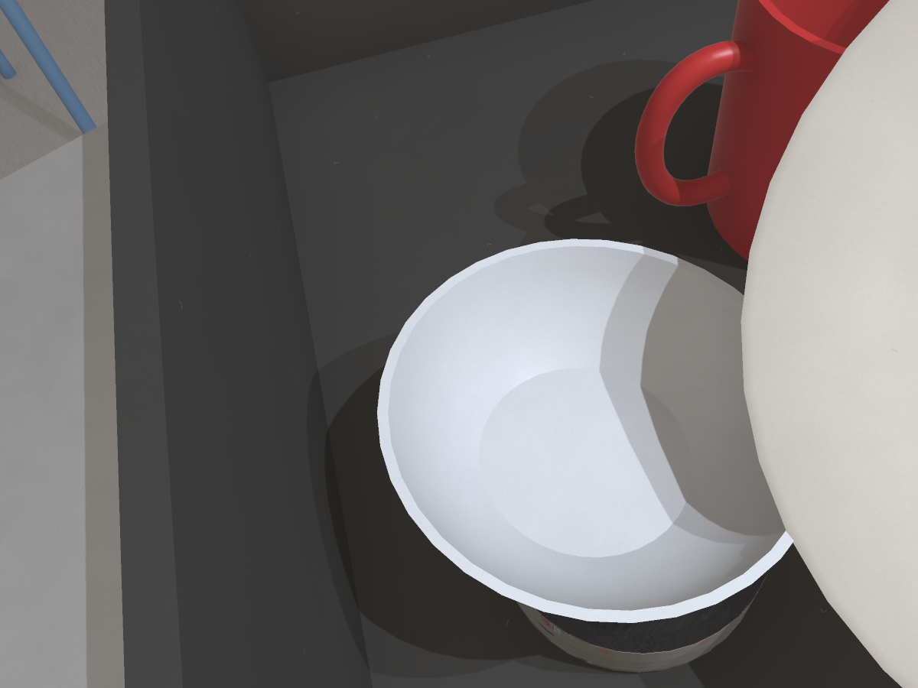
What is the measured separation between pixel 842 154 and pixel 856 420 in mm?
68

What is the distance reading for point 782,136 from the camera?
29.6cm

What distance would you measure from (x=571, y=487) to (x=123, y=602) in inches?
6.15

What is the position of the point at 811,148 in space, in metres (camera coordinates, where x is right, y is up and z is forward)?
(0.091, 0.051, 0.234)

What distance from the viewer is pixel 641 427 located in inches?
11.06

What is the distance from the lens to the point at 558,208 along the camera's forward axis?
0.38m

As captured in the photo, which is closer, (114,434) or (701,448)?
(701,448)

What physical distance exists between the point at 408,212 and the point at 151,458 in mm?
252

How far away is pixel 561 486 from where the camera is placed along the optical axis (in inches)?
10.60

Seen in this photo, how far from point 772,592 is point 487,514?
0.10 metres

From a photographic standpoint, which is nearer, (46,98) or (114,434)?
(114,434)

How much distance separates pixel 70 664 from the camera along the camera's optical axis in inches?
12.08

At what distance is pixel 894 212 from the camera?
9.04 inches

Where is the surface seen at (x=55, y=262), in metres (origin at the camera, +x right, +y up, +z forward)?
(-0.180, 0.036, 0.402)

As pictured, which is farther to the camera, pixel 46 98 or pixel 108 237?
pixel 46 98

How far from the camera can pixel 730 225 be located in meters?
0.35

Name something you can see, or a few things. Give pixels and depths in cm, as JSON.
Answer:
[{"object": "bowl", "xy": [582, 432], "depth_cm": 28.0}]

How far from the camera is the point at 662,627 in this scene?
0.833ft
